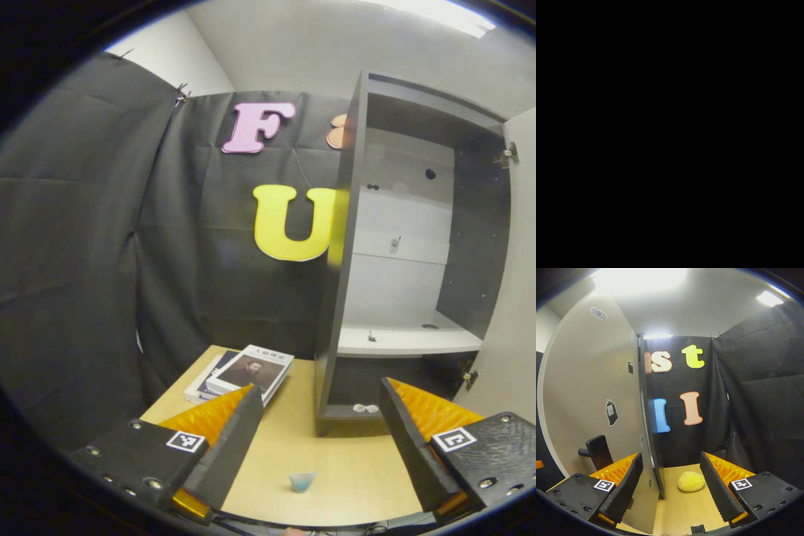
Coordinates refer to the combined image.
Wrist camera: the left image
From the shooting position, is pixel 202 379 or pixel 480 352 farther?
pixel 202 379

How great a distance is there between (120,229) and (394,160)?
533 millimetres

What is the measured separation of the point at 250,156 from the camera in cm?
42.5

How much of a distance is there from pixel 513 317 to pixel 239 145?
53.0 cm

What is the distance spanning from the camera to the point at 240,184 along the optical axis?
0.427 metres

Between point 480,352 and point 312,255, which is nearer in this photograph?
point 480,352

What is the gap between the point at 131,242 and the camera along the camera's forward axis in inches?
17.84

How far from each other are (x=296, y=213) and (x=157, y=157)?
359 mm

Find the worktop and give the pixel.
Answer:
(335, 476)

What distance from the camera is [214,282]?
1.448ft

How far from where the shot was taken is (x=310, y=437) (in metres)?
0.226

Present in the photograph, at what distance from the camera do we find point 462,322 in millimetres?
206

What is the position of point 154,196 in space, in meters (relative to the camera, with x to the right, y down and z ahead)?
(-0.249, -0.169, 0.446)

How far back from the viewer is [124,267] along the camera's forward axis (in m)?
0.455

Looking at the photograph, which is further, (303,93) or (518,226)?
(303,93)

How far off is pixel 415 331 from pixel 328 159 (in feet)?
1.239

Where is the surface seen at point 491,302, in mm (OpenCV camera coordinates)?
(221, 39, 158)

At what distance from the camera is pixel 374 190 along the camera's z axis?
28.1 cm
